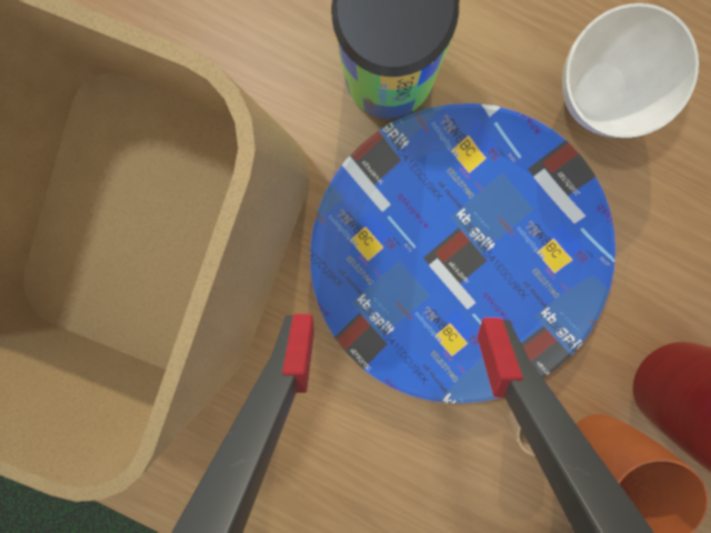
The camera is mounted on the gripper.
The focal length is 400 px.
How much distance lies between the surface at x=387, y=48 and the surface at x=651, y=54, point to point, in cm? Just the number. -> 22.4
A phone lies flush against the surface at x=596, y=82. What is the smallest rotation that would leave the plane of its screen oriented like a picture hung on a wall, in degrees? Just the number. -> 90
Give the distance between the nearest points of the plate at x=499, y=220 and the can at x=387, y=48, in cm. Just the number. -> 0.3
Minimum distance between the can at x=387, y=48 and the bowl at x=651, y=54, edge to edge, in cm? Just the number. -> 9.0
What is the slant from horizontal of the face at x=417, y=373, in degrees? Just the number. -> 23
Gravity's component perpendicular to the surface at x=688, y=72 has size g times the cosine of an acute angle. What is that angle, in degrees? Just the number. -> 80
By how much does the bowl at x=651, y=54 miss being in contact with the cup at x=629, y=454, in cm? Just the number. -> 22.7
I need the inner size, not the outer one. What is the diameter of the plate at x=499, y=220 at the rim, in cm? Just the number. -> 24.4
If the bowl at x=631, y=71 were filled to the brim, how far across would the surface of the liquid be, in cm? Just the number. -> 8.7
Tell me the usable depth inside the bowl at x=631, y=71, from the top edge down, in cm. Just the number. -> 4.1
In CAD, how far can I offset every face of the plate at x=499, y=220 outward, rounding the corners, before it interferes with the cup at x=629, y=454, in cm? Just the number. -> 5.8
